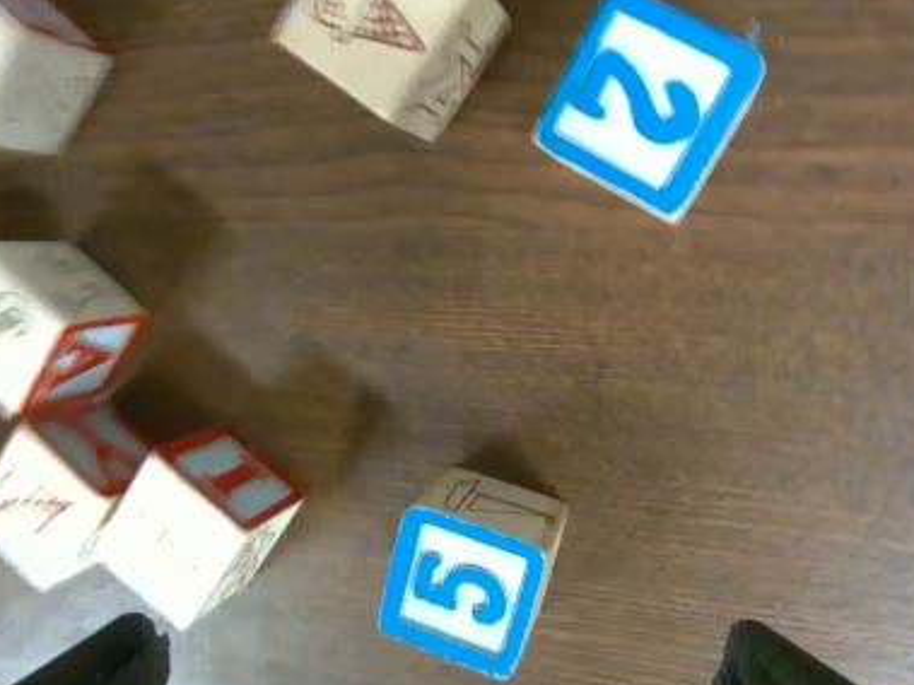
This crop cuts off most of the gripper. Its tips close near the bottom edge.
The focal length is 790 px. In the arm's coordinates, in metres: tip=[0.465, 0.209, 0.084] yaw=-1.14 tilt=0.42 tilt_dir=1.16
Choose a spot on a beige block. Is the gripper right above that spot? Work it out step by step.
Beige block: at (391, 22)
Going straight down, the gripper lands at: (550, 476)
Offset right in the picture ≈ -0.028 m
Offset up in the picture ≈ 0.094 m
Picture right, in the arm's axes = (cos(yaw), sin(yaw)) = (cos(-1.14), sin(-1.14)) = (0.418, -0.909)
Picture up, in the arm's axes = (-sin(yaw), cos(yaw)) = (0.909, 0.418)
Move = offset right × picture right + offset up × picture up = -0.028 × (0.418, -0.909) + 0.094 × (0.909, 0.418) = (0.074, 0.065) m
New position = tip + move = (0.465, 0.209) + (0.074, 0.065) = (0.539, 0.274) m
Distance to move = √(0.074² + 0.065²) = 0.098 m
Lined up (within 0.02 m)? 0.098 ≥ 0.02, so no
